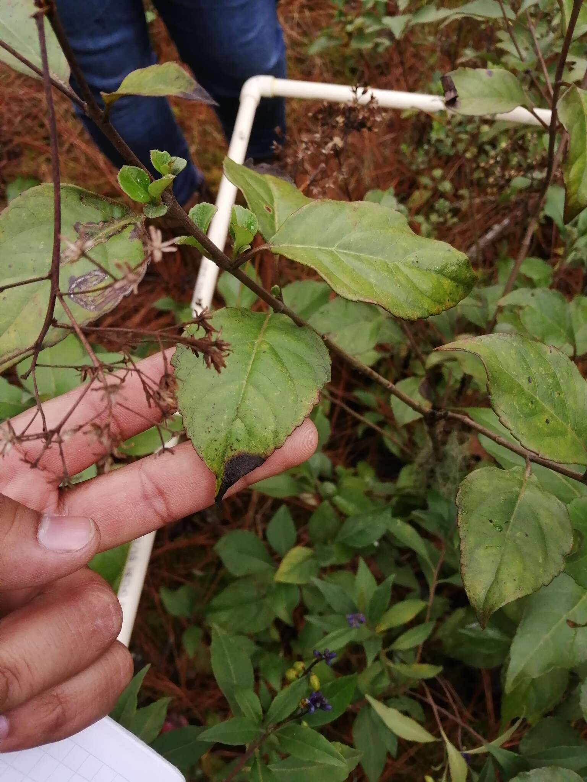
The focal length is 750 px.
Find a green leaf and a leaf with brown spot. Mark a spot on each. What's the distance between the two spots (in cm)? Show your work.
Green leaf: at (375, 257), depth ≈ 23.3 cm
Leaf with brown spot: at (250, 390), depth ≈ 22.7 cm
Gap in the image plane ≈ 5.7 cm
Depth gap = 23.3 − 22.7 = 0.6 cm
Distance = √(gap in the image plane² + depth gap²) = √(5.7² + 0.6²) = 5.7 cm
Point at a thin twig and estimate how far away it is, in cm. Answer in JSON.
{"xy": [57, 208], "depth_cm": 18.9}
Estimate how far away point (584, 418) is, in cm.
25.2
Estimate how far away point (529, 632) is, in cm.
28.8
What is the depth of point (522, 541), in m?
0.236
